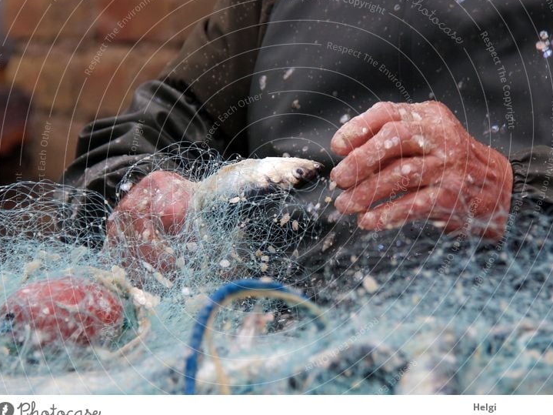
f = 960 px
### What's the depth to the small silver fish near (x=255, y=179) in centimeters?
78.3 cm

